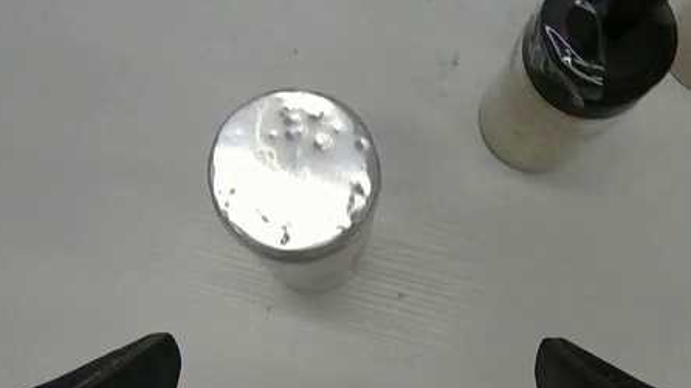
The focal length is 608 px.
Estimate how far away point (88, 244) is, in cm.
33.3
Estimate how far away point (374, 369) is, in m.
0.336
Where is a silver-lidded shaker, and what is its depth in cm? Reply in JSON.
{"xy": [294, 195], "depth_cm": 19.5}
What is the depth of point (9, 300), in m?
0.327
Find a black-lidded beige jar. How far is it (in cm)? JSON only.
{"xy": [579, 55], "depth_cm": 24.8}
